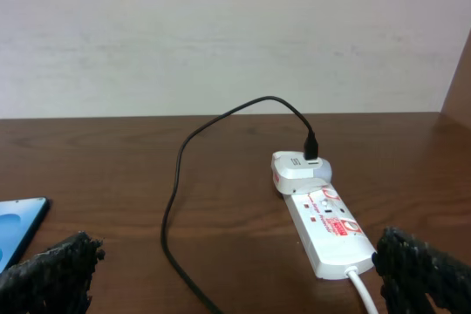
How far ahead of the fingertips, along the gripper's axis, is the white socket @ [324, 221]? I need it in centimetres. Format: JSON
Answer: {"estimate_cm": 18.2}
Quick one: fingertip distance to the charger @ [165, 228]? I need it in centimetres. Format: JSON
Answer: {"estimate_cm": 25.1}
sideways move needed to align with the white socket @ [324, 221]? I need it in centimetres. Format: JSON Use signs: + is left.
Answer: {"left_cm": -10.3}
